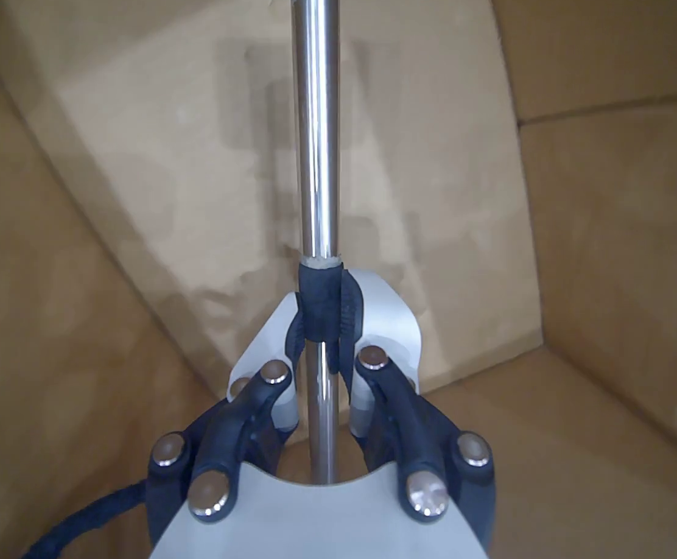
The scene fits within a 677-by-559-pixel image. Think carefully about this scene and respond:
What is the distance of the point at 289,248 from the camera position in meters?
0.16

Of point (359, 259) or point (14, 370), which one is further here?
point (359, 259)

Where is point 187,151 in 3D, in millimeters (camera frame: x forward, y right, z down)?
(138, -73, -60)

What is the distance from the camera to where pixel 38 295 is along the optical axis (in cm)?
10.8

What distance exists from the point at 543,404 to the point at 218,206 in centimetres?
21.9

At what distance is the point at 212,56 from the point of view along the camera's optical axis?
4.92 inches

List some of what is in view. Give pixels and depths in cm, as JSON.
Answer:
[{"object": "metal rod", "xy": [316, 109], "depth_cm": 8.8}]

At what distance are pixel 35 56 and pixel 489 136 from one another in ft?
0.71

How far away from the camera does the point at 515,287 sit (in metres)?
0.19

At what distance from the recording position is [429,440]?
2.64 inches

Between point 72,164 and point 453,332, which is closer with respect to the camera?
point 72,164

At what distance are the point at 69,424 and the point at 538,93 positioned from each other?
0.24 metres

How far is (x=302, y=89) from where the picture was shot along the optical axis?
87 mm

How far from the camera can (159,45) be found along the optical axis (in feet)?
0.40

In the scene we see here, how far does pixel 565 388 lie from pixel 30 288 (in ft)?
0.91

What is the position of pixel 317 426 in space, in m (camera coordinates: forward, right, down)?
(0.127, -0.010, 0.065)

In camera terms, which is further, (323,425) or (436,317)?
(436,317)

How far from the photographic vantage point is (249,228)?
0.15 metres
